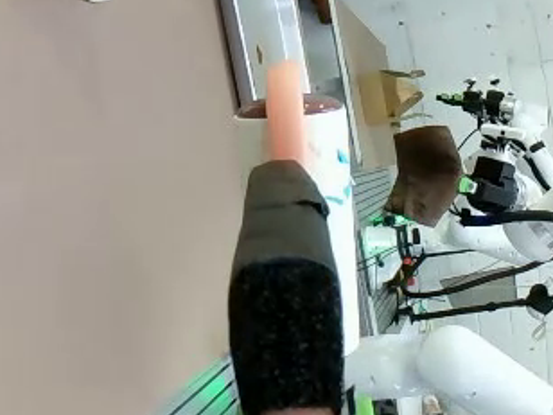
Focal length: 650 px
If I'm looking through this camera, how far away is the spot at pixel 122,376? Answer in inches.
approximately 19.3 inches

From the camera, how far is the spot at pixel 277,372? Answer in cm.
approximately 10.0 centimetres

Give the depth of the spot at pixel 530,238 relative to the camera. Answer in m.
approximately 1.121 metres

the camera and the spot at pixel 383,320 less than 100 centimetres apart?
no

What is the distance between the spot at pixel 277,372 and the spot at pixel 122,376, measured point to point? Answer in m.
approximately 0.423 metres

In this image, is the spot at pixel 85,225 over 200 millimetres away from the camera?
yes

